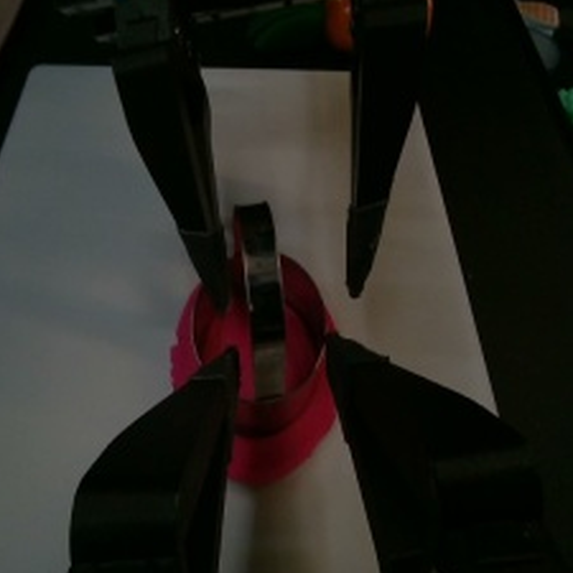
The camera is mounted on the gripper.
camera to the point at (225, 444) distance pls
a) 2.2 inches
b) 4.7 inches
b
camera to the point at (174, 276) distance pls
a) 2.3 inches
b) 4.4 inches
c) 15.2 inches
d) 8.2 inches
d
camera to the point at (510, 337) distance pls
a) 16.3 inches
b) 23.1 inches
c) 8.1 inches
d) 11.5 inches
c
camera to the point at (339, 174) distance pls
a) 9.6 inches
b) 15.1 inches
a
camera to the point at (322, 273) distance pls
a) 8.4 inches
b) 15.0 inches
a
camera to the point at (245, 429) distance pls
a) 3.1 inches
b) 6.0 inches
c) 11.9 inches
b
